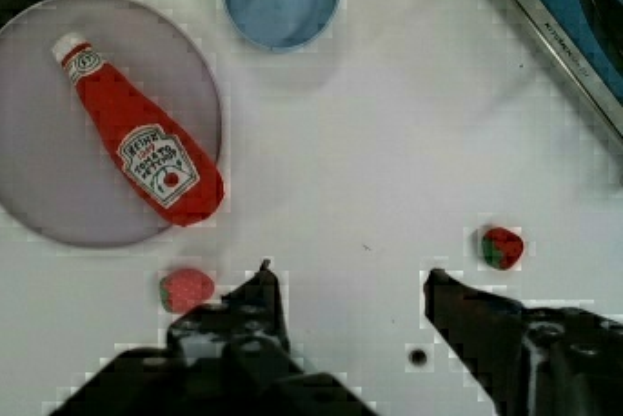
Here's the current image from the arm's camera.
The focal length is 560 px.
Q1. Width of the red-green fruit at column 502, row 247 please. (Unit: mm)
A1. Around 38 mm

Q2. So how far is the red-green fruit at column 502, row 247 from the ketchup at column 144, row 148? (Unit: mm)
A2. Around 363 mm

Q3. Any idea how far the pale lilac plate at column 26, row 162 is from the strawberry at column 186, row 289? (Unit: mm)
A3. Around 196 mm

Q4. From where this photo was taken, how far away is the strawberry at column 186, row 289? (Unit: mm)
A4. Around 543 mm

